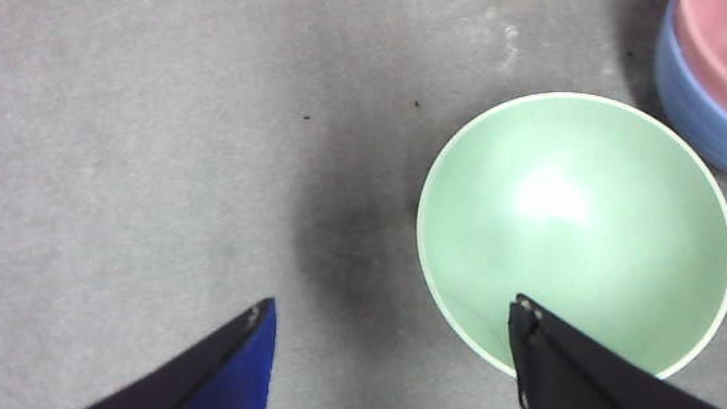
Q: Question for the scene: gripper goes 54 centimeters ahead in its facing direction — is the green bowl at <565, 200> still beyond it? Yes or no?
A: no
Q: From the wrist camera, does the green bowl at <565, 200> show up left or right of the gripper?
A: right
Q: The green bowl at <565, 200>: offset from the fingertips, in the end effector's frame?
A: right: 10.3 centimeters / down: 5.7 centimeters / forward: 21.9 centimeters
